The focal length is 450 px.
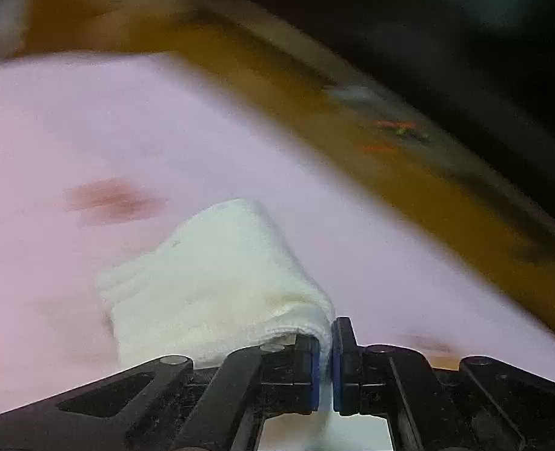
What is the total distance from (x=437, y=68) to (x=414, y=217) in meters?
0.273

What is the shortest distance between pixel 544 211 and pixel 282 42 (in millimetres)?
574

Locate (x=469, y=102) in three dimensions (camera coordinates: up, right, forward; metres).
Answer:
(0.211, 0.325, 0.711)

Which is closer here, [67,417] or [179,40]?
[67,417]

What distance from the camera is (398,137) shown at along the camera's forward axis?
0.788 meters

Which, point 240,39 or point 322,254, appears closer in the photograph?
point 322,254

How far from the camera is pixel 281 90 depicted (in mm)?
783

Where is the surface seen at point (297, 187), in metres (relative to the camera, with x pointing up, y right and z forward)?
(0.029, 0.015, 0.342)

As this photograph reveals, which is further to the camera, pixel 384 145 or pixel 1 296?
pixel 384 145

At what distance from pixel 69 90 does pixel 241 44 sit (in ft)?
2.116

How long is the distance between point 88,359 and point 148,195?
112mm

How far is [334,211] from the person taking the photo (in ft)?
1.123

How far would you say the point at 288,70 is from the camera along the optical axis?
827 mm

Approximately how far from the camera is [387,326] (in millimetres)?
267

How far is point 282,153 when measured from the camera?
1.226ft

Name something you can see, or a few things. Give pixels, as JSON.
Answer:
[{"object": "small white folded cloth", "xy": [209, 278]}]

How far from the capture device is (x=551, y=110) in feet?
2.152

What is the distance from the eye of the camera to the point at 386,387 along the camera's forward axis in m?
0.097
